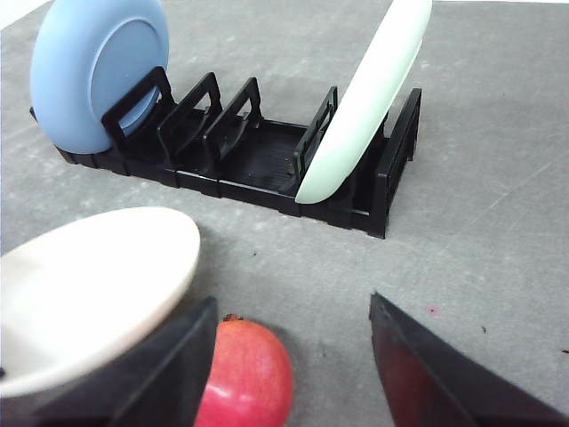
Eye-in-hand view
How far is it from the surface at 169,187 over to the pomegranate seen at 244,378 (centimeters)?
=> Estimated: 27.0 centimeters.
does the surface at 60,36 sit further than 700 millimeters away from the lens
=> No
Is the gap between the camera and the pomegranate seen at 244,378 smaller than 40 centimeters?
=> Yes
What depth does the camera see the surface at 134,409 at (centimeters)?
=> 7.2 centimeters, roughly.
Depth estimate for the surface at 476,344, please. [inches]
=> Roughly 11.3 inches from the viewpoint.
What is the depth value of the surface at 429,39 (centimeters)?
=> Estimated at 55.8 centimeters.
